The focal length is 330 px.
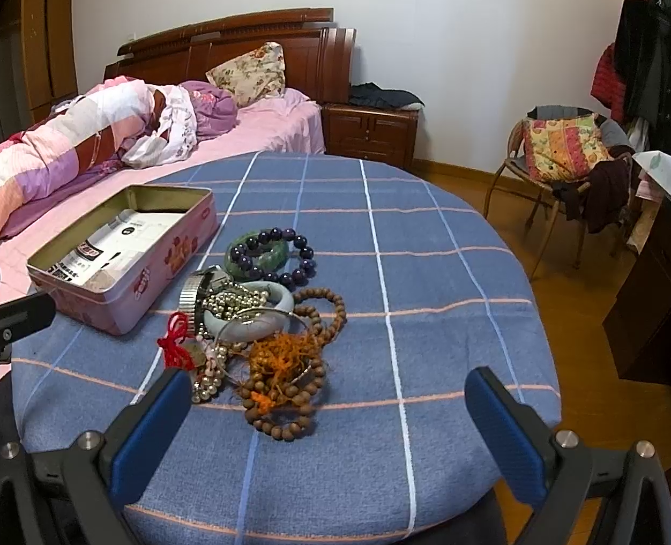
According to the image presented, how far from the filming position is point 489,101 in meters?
1.748

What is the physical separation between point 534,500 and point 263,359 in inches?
6.69

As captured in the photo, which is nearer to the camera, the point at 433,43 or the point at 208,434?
the point at 208,434

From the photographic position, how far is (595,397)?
80.8 centimetres

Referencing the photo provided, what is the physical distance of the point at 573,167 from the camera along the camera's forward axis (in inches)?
41.69

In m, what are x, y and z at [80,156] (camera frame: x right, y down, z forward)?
(-0.814, -0.378, 0.773)

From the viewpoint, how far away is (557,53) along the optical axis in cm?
138.3

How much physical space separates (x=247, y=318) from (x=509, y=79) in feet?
7.243

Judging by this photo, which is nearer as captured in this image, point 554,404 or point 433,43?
point 554,404

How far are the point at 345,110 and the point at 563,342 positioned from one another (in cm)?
154.6

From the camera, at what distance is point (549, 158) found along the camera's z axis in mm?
1146

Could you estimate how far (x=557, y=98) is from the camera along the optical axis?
1.579 meters

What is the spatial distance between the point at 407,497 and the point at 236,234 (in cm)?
32.1

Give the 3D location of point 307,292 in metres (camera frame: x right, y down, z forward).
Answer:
(-0.025, 0.018, 0.292)

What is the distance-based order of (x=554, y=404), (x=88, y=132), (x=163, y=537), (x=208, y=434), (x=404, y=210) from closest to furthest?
(x=163, y=537) < (x=208, y=434) < (x=554, y=404) < (x=404, y=210) < (x=88, y=132)

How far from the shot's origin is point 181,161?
996 millimetres

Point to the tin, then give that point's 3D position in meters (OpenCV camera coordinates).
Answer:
(126, 253), at (-0.243, -0.023, 0.328)

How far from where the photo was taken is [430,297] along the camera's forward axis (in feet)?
0.951
